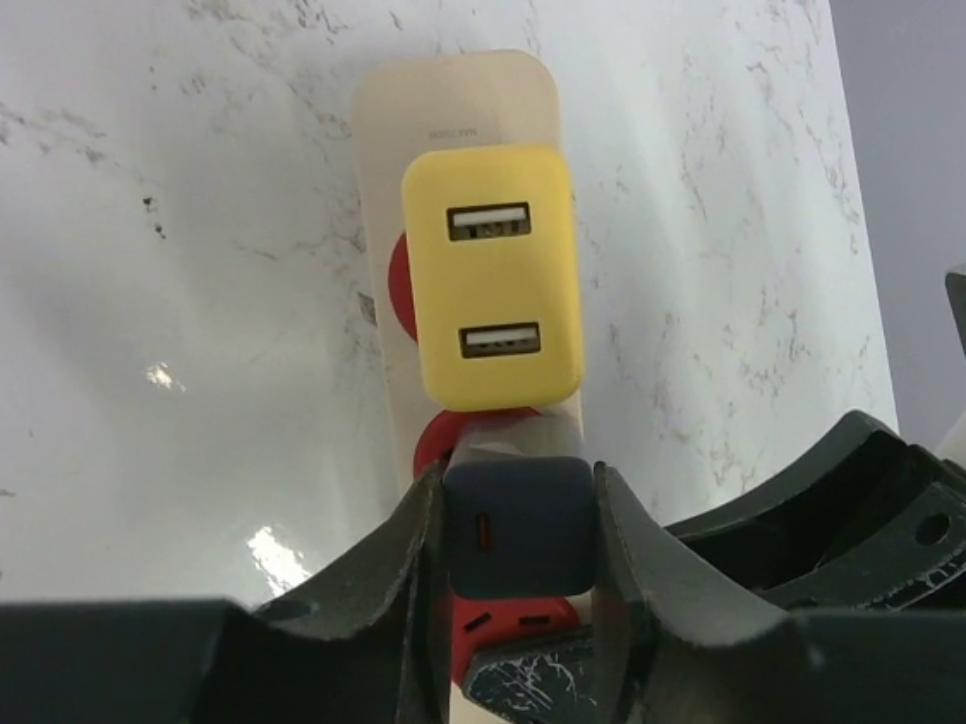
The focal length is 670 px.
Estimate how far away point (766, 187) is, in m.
0.292
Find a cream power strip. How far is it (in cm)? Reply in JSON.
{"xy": [457, 98], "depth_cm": 14.0}
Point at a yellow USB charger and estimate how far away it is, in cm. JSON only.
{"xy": [488, 278], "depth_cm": 10.9}
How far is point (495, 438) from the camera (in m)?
0.139
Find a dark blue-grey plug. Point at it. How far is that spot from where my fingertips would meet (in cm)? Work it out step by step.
Where the fingertips would meet: pixel (527, 484), depth ≈ 14.9 cm
Dark blue-grey plug: pixel (520, 527), depth ≈ 12.5 cm
Forward = object depth − fingertip depth = 12.5 − 14.9 = -2.4 cm
Right of the fingertips ≈ -0.1 cm
Down from the fingertips ≈ 0.5 cm
Straight-line distance = √(forward² + right² + down²) = √((-2.4)² + (-0.1)² + 0.5²) = 2.5 cm
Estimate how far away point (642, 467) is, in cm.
25.6
